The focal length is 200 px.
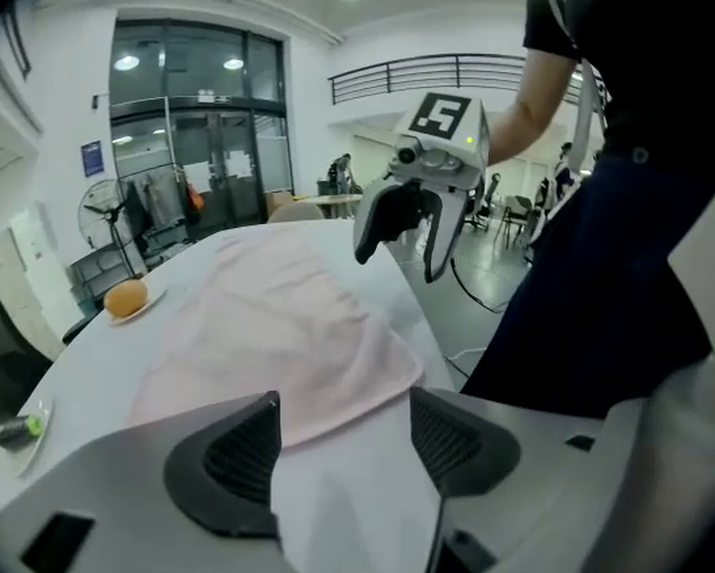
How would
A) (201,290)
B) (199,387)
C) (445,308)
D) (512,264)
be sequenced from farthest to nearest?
(512,264) → (445,308) → (201,290) → (199,387)

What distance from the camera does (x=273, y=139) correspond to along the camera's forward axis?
354.6 centimetres

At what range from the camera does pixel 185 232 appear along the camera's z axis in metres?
2.559

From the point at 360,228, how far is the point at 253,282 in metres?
0.238

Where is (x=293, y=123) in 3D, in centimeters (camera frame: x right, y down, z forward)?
(-131.3, -357.3, 351.3)

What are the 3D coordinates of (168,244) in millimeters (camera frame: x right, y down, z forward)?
(-2987, -719, 2337)

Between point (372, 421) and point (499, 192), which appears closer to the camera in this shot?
point (372, 421)

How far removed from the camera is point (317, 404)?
155 mm

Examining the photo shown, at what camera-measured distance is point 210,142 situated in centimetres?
250.6

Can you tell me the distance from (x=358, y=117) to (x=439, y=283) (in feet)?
15.021

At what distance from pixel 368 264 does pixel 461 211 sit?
0.796ft

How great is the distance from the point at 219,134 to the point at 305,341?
440.2cm

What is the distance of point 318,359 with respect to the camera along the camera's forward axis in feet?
0.650

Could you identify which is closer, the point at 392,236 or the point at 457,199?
the point at 457,199

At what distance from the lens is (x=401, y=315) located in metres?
0.263

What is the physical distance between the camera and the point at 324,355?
20.3 cm

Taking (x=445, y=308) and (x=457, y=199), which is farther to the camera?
(x=445, y=308)

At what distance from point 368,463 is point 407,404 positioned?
6.1cm

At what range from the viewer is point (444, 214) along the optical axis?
0.582ft

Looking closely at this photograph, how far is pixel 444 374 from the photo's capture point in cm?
18.2

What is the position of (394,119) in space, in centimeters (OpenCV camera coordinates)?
(95.9, -404.1, 401.4)

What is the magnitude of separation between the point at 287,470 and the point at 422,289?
1.698 metres

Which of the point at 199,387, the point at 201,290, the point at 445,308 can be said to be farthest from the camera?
the point at 445,308
